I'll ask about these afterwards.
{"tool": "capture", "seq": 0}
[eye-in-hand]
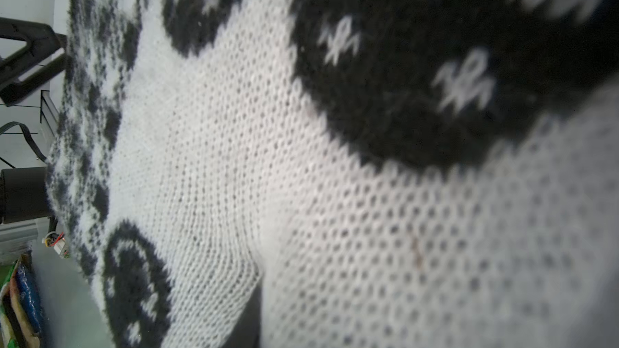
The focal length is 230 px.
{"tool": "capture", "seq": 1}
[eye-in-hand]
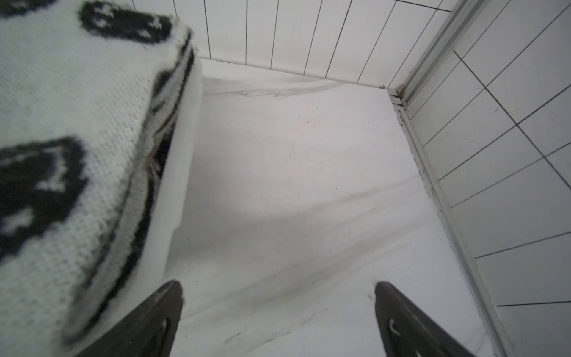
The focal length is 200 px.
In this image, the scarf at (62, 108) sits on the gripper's left.
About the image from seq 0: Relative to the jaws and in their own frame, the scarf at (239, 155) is 26 mm to the left, 50 mm up and 7 mm forward.
